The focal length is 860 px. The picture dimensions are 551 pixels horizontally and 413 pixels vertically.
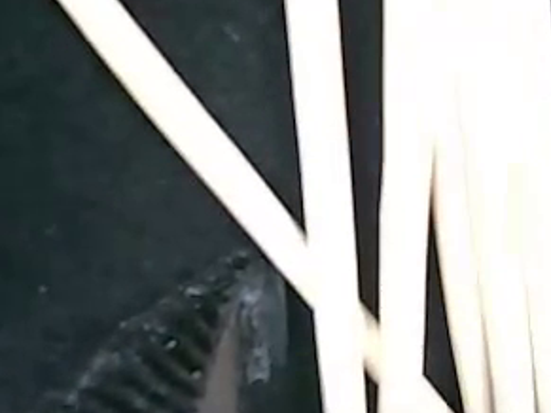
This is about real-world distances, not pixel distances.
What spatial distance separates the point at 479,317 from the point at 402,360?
1.2cm

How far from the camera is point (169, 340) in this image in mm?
108

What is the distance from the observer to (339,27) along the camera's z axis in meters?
0.103

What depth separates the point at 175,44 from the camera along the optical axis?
0.340 feet

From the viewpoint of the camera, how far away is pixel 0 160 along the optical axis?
110mm

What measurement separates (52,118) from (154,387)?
0.035 meters

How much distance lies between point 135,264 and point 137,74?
0.087 ft

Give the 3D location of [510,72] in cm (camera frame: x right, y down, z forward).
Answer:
(2.8, -1.6, 10.0)

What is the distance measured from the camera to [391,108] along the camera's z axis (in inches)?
4.00

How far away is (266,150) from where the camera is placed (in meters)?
0.110

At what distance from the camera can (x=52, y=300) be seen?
119 millimetres

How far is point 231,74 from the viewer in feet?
0.345

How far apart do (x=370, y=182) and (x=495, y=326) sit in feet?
0.085

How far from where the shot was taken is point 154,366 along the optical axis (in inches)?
4.13

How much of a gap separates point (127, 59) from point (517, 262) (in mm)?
55

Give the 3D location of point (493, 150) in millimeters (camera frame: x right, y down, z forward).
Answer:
(27, -7, 103)

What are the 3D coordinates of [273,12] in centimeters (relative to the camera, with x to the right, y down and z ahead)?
(0.0, -2.3, 10.2)

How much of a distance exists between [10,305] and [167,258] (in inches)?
0.87
